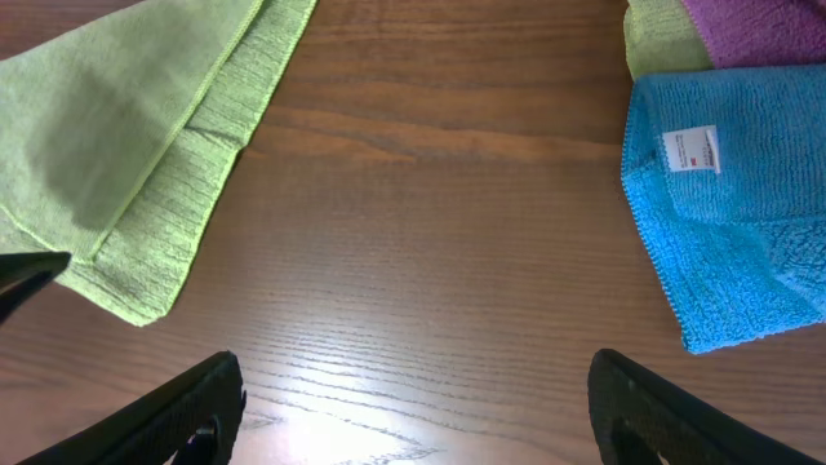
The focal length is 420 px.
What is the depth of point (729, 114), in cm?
20.0
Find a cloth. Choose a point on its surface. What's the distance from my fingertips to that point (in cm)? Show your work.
Where the fingertips would meet: at (408, 384), depth ≈ 9.5 cm
Cloth: at (732, 224), depth ≈ 21.1 cm
Forward = object depth − fingertip depth = 21.1 − 9.5 = 11.6 cm
Right of the fingertips ≈ 16.5 cm
Down from the fingertips ≈ -3.8 cm
Straight-line distance = √(forward² + right² + down²) = √(11.6² + 16.5² + (-3.8)²) = 20.5 cm
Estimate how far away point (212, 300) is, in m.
0.29
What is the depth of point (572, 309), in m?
0.25
